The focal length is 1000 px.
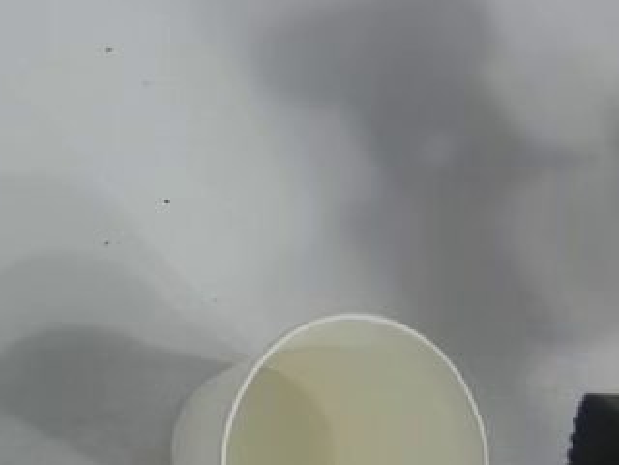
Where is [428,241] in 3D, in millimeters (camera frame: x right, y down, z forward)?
(40, 3, 343)

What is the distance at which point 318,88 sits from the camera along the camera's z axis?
0.336m

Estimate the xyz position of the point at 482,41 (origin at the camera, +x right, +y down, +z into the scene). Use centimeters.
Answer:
(6.2, -7.0, 36.4)

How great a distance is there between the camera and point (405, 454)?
285 mm

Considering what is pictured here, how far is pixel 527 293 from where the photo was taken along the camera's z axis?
14.00 inches

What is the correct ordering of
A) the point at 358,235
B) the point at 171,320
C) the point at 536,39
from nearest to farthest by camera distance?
1. the point at 171,320
2. the point at 358,235
3. the point at 536,39

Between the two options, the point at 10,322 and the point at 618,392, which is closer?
the point at 10,322

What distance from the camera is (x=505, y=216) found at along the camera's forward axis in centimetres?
35.7

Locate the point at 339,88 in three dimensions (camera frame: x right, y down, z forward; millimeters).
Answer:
(9, -50, 339)

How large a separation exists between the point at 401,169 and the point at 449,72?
0.139ft

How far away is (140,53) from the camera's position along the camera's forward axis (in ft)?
1.023

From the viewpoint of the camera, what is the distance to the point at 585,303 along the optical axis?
36.4 cm

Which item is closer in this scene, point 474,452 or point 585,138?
point 474,452

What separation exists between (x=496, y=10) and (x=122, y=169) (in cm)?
15.6

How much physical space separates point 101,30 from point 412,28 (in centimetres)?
11.3

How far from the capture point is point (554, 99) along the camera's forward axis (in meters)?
0.372

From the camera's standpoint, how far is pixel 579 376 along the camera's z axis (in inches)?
14.13

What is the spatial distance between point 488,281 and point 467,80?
7.3cm

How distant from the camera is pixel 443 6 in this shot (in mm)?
360

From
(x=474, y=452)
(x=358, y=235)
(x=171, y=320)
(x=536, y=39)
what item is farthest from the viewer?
(x=536, y=39)

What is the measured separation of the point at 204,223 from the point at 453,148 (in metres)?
0.098

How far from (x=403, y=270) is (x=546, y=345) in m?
0.061

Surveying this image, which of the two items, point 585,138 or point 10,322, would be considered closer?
point 10,322
